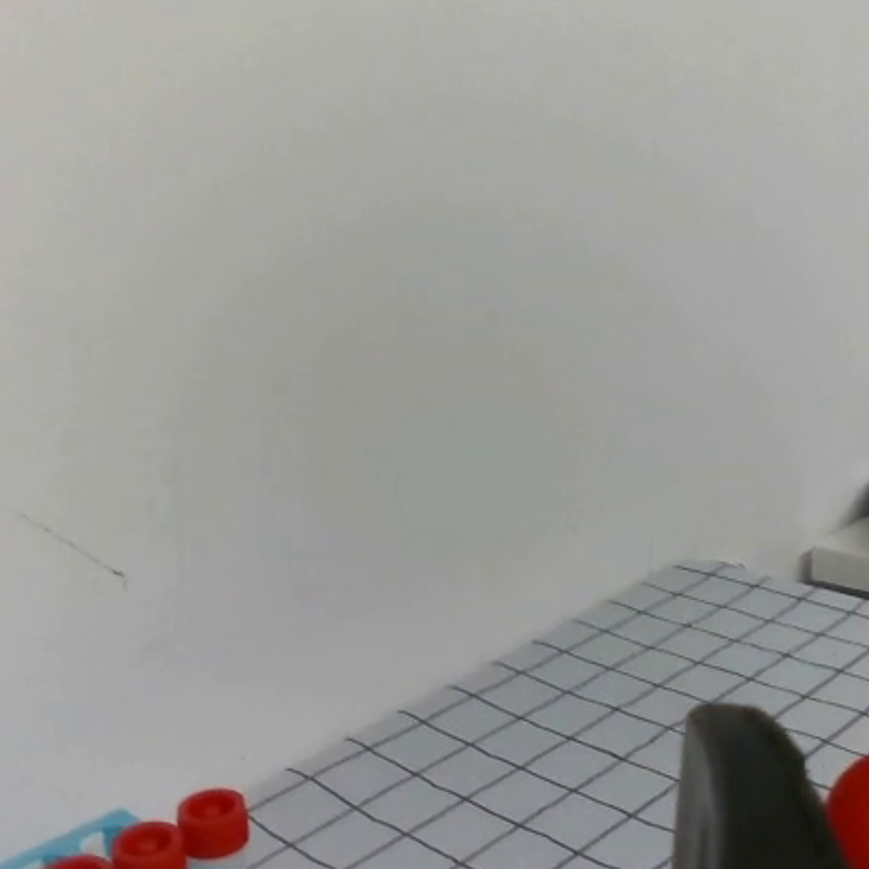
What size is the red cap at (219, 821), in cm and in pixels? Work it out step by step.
Actual size ≈ 2.6 cm
Endpoints: (181, 830), (248, 816)
Apparent size = √((248 - 181)² + (830 - 816)²) = 68 px
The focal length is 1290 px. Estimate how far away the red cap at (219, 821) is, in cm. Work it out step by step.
Distance from the camera = focal length × actual size / apparent size = 1290 × 2.6 / 68 = 49.3 cm
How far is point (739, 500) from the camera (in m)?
1.08
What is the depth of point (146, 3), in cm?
59.3
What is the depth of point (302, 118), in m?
0.67
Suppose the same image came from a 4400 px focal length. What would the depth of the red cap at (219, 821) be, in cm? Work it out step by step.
Distance from the camera = focal length × actual size / apparent size = 4400 × 2.6 / 68 = 168.2 cm
